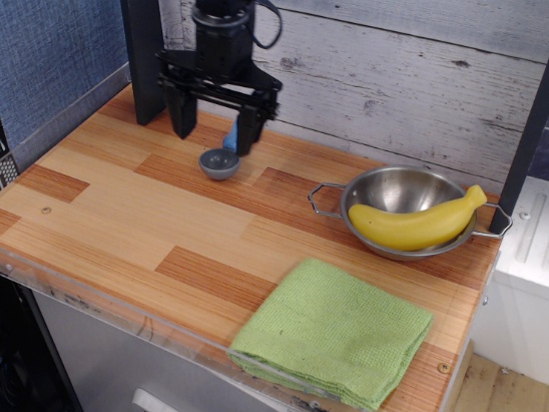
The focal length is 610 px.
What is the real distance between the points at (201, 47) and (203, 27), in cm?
2.3
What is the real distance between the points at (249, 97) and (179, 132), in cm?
7.0
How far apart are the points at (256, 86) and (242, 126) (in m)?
0.035
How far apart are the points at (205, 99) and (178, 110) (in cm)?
2.4
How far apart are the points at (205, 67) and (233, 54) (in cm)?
2.4
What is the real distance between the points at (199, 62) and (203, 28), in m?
0.035
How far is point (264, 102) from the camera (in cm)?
46.6
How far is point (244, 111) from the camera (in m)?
0.459
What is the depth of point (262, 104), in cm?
46.2
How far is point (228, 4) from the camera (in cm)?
40.9
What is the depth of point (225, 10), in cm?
41.3
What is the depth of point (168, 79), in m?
0.473
